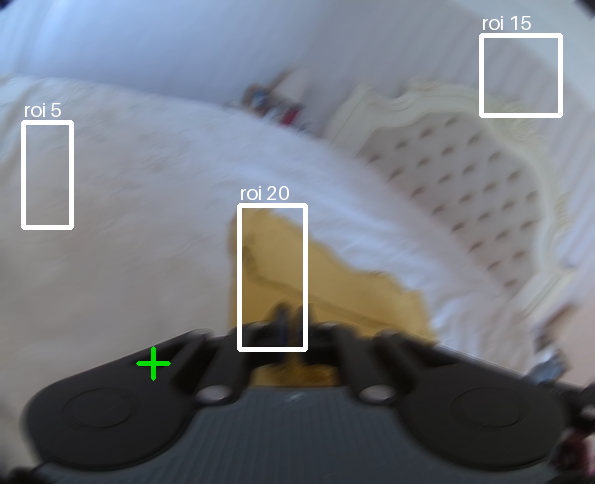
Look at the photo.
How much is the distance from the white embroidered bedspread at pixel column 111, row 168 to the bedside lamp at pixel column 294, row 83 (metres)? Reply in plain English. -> About 1.59 metres, straight-line.
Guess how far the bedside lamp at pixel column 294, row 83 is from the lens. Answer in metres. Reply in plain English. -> Estimated at 1.57 metres.
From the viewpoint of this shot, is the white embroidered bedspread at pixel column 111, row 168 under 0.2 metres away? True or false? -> False.
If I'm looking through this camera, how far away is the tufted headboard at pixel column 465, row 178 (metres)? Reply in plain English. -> 1.30 metres or so.
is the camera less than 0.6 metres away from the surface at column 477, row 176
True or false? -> False.
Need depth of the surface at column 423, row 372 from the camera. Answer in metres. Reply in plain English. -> The depth is 0.07 metres.
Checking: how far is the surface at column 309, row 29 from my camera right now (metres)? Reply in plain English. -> I'd estimate 1.49 metres.
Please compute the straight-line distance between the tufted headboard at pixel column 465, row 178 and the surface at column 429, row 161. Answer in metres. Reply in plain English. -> roughly 0.23 metres
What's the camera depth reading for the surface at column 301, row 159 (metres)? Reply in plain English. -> I'd estimate 0.84 metres.
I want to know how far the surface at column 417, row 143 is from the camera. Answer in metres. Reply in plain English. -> It's about 1.40 metres away.
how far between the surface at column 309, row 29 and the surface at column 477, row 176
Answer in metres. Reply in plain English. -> Close to 1.47 metres.
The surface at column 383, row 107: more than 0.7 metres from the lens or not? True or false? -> True.
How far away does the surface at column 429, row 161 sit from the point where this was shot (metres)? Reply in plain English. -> Roughly 1.39 metres from the viewpoint.
